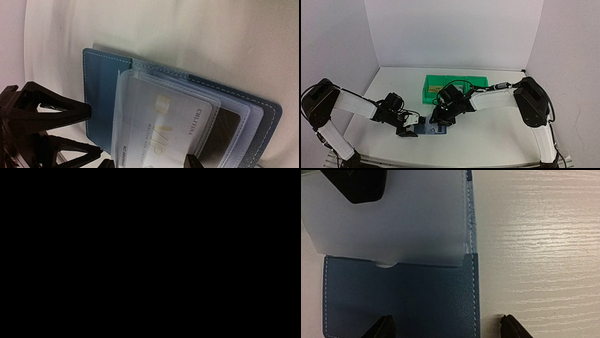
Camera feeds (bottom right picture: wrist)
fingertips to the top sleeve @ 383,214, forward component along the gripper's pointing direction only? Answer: About 1.8 cm
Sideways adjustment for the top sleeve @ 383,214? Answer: 2.9 cm left
